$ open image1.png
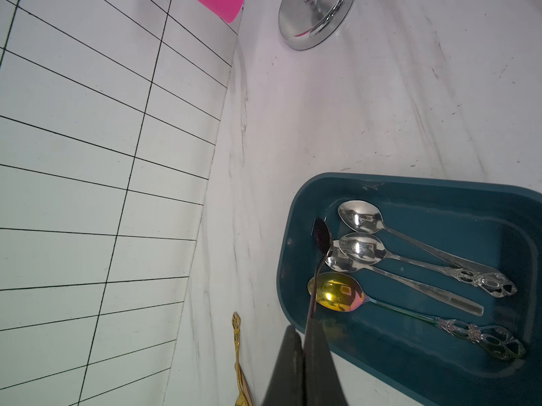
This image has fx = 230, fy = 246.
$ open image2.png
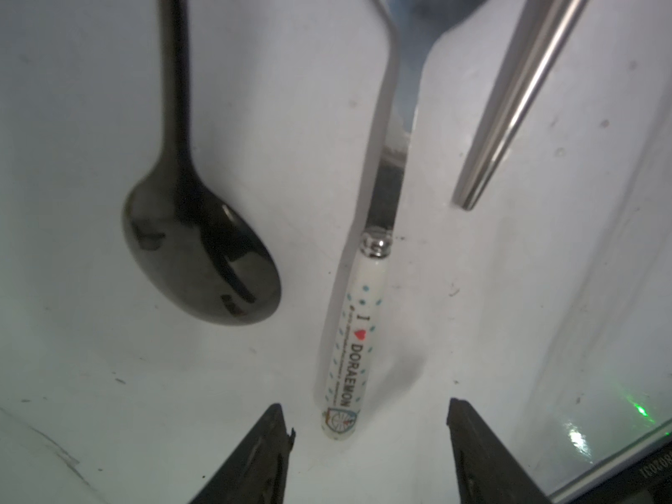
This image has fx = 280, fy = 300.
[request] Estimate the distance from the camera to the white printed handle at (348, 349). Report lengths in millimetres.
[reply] 89
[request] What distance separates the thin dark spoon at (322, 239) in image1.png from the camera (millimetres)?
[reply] 278
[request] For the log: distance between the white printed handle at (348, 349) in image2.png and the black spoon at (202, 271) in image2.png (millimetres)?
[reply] 49
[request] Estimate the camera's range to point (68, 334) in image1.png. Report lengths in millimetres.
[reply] 390
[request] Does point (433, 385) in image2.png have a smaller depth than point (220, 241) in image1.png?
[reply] yes
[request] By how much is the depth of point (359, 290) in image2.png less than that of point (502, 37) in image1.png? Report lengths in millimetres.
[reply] 122
